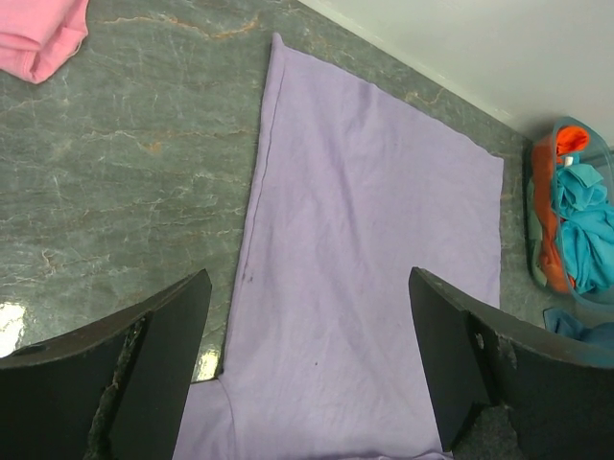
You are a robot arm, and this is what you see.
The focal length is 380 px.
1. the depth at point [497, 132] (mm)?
709
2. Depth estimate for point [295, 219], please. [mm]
447
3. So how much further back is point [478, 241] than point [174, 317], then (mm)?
517
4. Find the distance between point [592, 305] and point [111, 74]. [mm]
832
